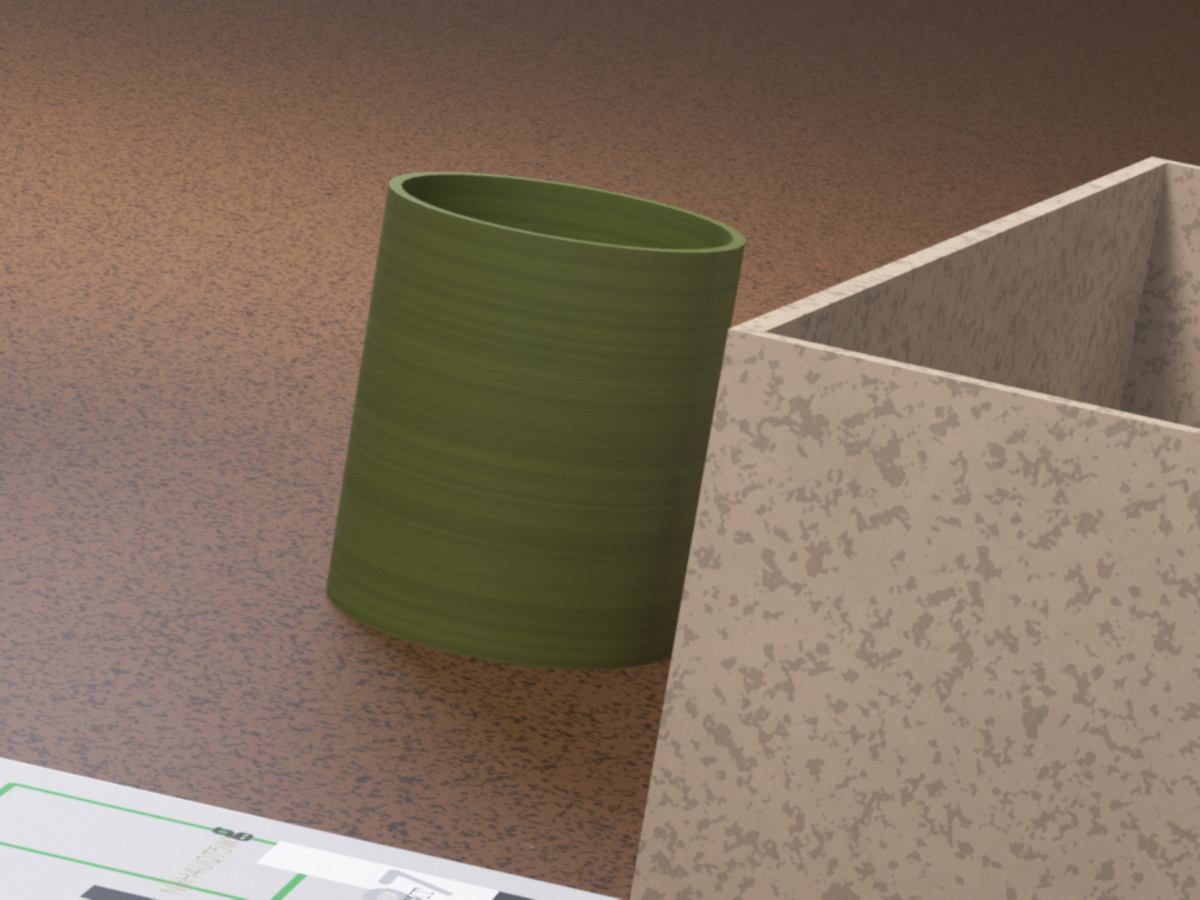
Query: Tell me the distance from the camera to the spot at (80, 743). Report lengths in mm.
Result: 867 mm
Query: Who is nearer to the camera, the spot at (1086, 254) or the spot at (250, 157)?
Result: the spot at (1086, 254)
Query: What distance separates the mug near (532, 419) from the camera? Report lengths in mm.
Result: 970 mm
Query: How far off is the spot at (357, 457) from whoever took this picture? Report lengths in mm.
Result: 999 mm
